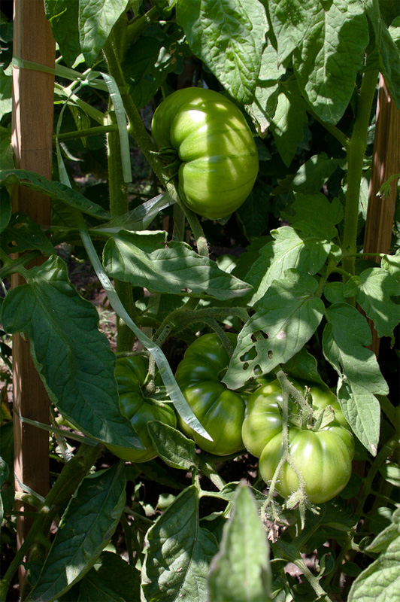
1. I'm curious how long the green tomato @ [208, 150] is. No need to be exact. Tell me briefly.
Roughly 0.09 m at its longest.
2. Which object is physically larger, the tomato cluster @ [245, 421] or the tomato leaf @ [356, 371]? Answer in a sentence.
bigger is the tomato cluster
3. Estimate the camera's range to the tomato cluster @ [245, 421]. No need to be exact. Tell me briefly.
Approximately 0.51 m.
